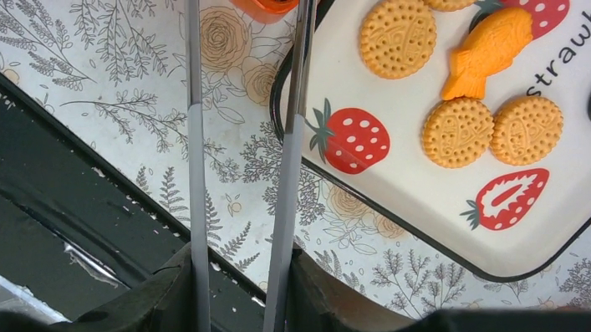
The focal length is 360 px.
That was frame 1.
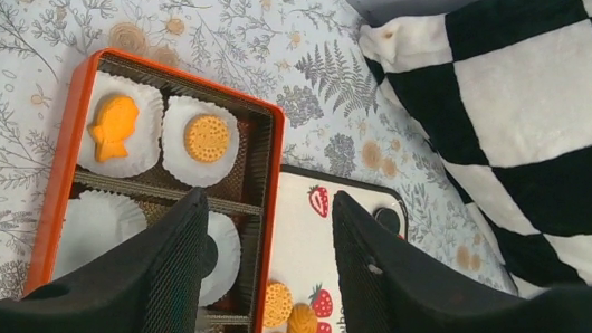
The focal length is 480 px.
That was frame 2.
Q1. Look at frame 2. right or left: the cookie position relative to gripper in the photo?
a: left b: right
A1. a

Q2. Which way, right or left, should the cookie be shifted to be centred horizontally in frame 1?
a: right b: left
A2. b

